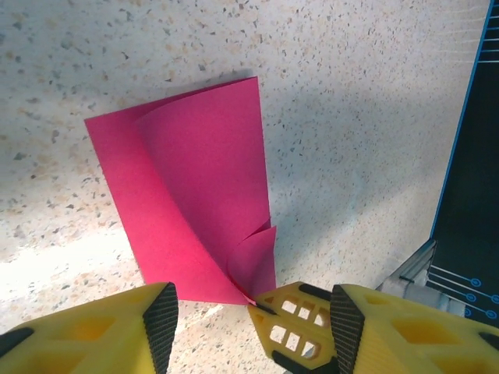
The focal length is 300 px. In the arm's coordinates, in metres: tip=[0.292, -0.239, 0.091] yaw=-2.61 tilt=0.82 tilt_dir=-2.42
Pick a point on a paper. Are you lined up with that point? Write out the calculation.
Paper: at (182, 156)
Going straight down, the gripper lands at: (133, 219)
Error right in the picture ≈ 0.030 m
Error up in the picture ≈ 0.027 m
Picture right, in the arm's axes = (cos(yaw), sin(yaw)) = (cos(-2.61), sin(-2.61)) = (-0.862, -0.507)
Picture up, in the arm's axes = (-sin(yaw), cos(yaw)) = (0.507, -0.862)
Move = error right × picture right + error up × picture up = 0.030 × (-0.862, -0.507) + 0.027 × (0.507, -0.862) = (-0.012, -0.038) m
Target = tip + move = (0.292, -0.239) + (-0.012, -0.038) = (0.280, -0.277) m
Length of the move = √((-0.012)² + (-0.038)²) = 0.040 m
Lined up (within 0.02 m)? 0.040 ≥ 0.02, so no
